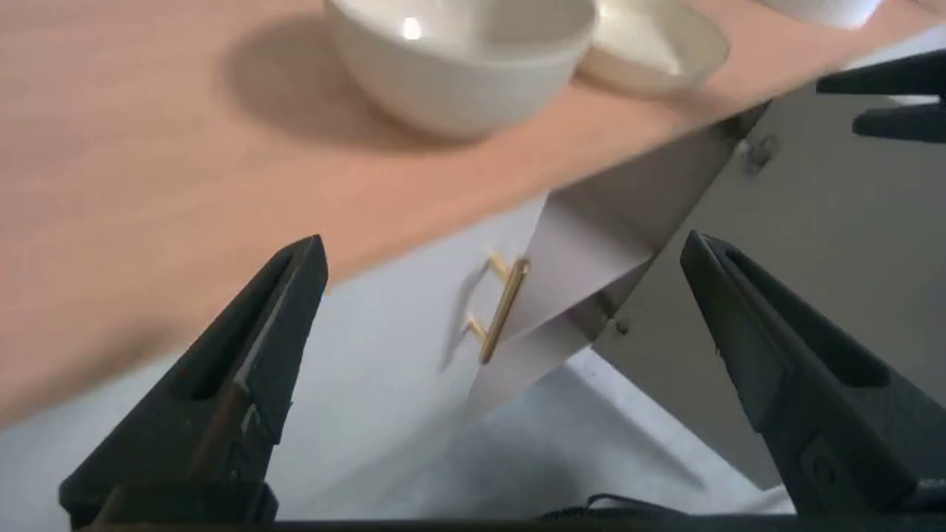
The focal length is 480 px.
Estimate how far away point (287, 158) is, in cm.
22.9
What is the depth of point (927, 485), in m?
0.061
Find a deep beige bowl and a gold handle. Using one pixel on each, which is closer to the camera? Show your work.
Deep beige bowl: pixel (461, 64), depth ≈ 20.2 cm
Gold handle: pixel (513, 274), depth ≈ 34.8 cm
Compare the depths: 20.2 < 34.8
Answer: deep beige bowl
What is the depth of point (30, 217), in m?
0.183
